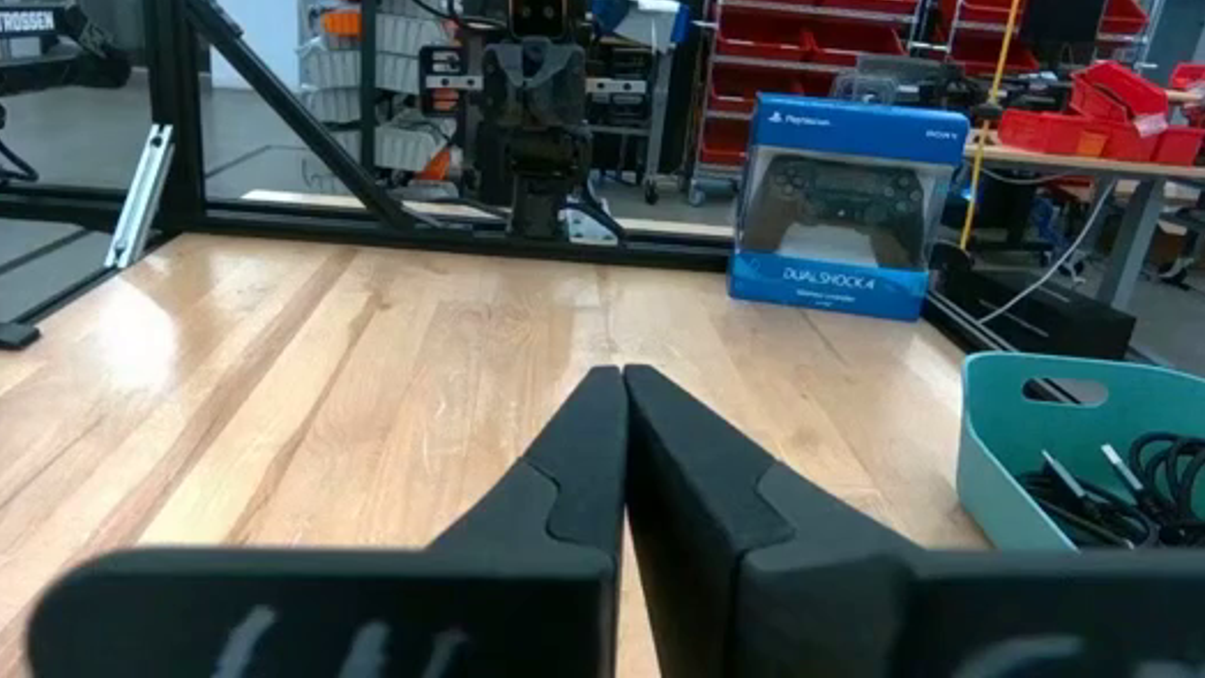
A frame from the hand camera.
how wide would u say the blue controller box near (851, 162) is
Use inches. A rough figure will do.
7
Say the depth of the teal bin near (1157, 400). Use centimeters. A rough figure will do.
40
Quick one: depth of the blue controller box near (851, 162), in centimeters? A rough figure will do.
63
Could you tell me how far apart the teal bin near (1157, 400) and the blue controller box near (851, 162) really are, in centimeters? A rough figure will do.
29
